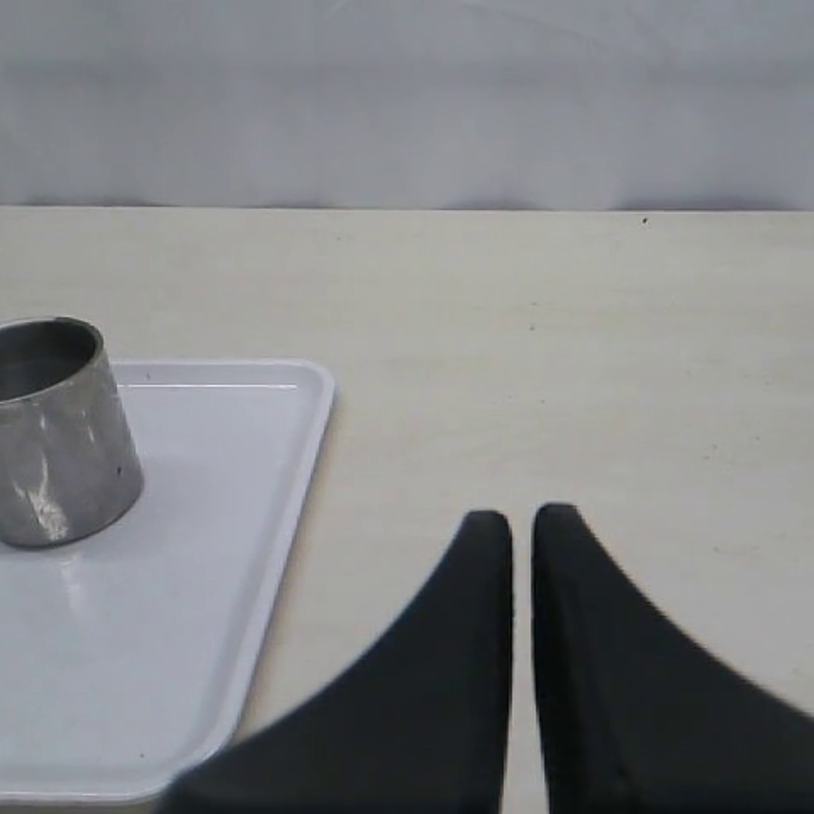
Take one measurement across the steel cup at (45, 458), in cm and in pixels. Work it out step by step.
Physical size ≈ 10.5 cm
Endpoints: (5, 323), (70, 541)
Size in the image = √((70 - 5)² + (541 - 323)²) = 227 px
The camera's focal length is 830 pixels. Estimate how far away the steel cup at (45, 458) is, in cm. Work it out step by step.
Depth = focal length · physical size / size in the image = 830 · 10.5 / 227 = 38.4 cm
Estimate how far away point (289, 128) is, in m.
0.67
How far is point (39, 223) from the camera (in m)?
0.66
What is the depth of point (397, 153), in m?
0.68
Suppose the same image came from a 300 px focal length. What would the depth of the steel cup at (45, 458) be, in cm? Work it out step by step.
Depth = focal length · physical size / size in the image = 300 · 10.5 / 227 = 13.9 cm
